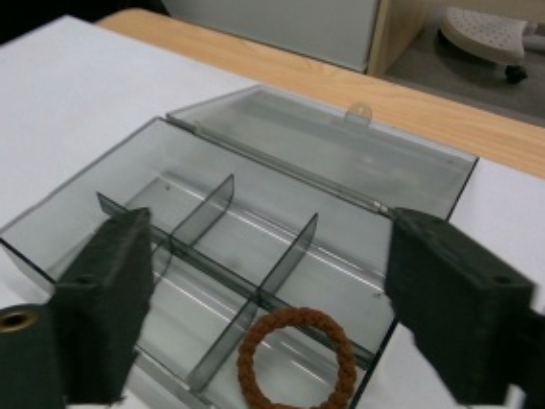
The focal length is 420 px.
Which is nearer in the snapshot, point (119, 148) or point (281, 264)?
point (281, 264)

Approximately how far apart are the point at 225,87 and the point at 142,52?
0.111 metres

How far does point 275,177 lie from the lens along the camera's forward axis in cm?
24.3

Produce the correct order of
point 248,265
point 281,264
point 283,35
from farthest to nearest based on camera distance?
1. point 283,35
2. point 248,265
3. point 281,264

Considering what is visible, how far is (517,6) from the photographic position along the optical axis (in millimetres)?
1169

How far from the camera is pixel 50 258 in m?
0.233

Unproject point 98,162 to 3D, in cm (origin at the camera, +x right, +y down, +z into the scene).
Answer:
(-10.1, -2.4, 23.3)

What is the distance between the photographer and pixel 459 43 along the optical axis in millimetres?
1639

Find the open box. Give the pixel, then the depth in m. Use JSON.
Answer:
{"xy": [116, 185], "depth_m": 0.255}

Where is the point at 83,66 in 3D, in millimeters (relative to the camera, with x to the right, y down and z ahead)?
(-187, -137, 398)

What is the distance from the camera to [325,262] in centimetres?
24.2

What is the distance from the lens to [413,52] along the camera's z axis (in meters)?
1.774

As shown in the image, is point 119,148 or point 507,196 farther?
point 507,196

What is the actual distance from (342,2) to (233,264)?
1315mm

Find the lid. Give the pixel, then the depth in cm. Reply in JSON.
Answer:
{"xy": [325, 156], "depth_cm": 30.8}

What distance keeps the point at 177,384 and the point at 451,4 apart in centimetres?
134.8

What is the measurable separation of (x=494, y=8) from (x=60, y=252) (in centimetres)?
132.2

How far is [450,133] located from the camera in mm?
369

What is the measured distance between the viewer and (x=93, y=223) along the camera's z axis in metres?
0.252
